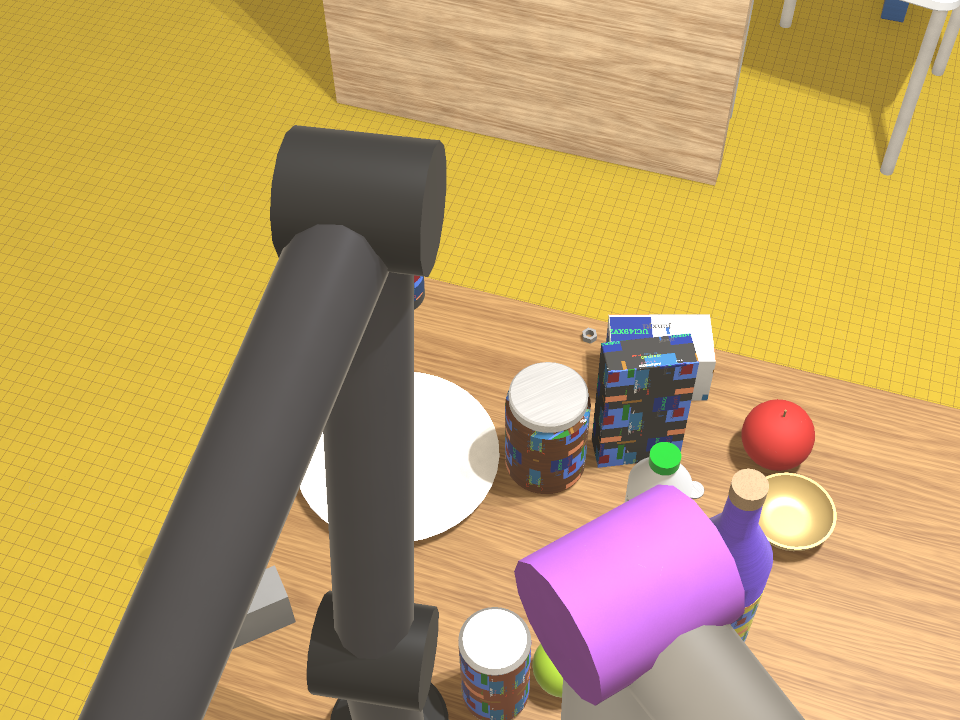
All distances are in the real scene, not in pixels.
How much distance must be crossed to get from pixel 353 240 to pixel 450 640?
0.62 meters

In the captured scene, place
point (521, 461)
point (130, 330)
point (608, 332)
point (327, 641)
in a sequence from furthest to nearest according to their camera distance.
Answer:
point (130, 330)
point (608, 332)
point (521, 461)
point (327, 641)

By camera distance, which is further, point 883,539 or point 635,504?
point 883,539

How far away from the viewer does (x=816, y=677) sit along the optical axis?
1.21 metres

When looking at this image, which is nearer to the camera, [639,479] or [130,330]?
[639,479]

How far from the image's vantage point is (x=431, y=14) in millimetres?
2584

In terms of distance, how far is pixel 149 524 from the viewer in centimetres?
220.1

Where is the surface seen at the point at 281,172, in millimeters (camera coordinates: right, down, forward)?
(-119, -113, 740)

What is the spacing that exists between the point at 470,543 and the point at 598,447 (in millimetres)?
174

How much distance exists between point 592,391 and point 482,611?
1.245 feet

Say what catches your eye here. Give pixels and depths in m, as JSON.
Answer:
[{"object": "jar", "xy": [546, 427], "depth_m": 1.243}, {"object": "bowl", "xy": [796, 512], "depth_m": 1.321}]

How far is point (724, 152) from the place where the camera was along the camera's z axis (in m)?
2.76

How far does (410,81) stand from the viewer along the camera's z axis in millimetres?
2750

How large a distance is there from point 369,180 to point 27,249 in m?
2.08

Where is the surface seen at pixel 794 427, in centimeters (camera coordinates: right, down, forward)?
(33.4, 7.2, 130.9)

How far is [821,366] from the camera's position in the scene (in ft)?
7.85

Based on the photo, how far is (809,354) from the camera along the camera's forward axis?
2.41 metres

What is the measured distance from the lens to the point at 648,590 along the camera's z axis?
0.66 meters
